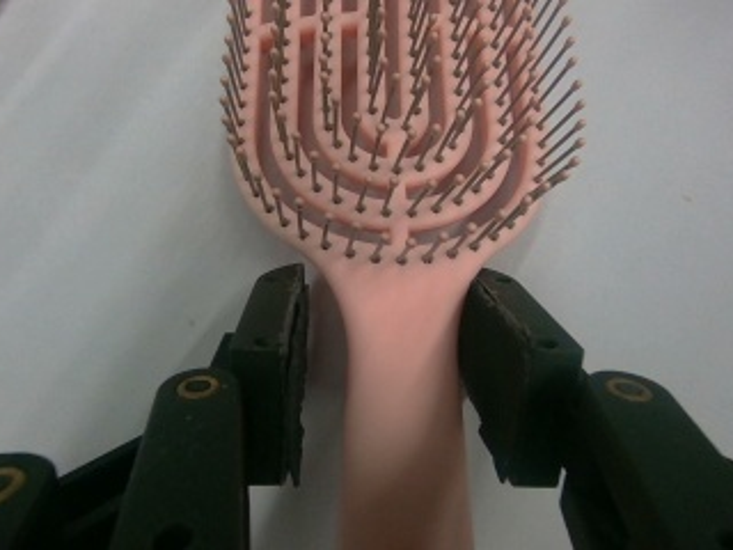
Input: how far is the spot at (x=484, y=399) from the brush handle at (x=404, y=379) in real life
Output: Around 14 millimeters.
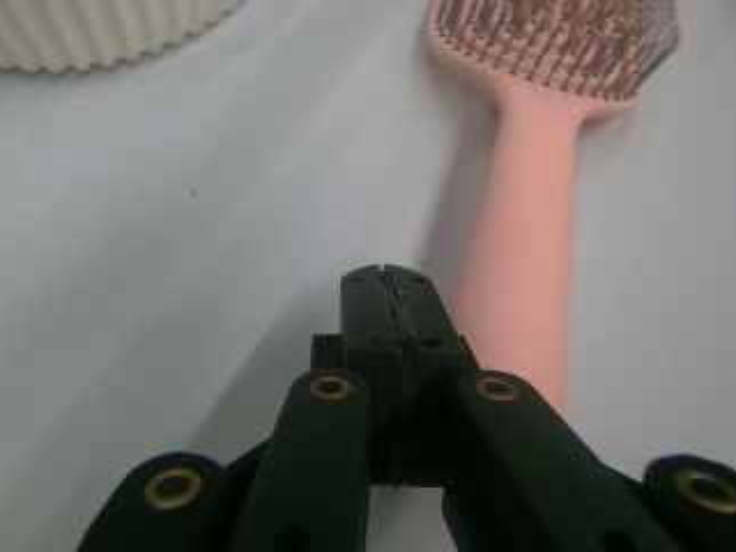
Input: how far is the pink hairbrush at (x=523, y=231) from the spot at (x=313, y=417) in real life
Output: Around 69 millimeters.
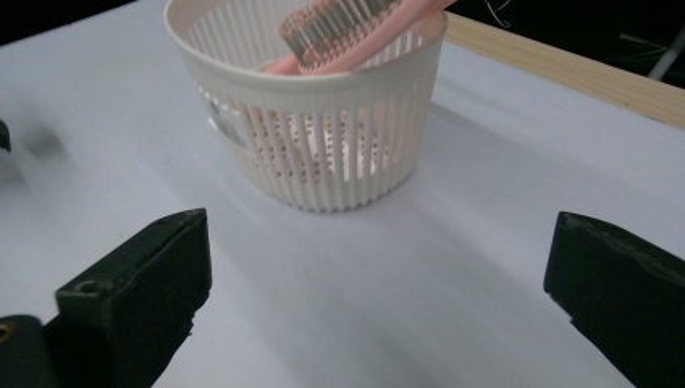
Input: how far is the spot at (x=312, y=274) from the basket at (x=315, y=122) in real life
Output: Around 87 millimeters.
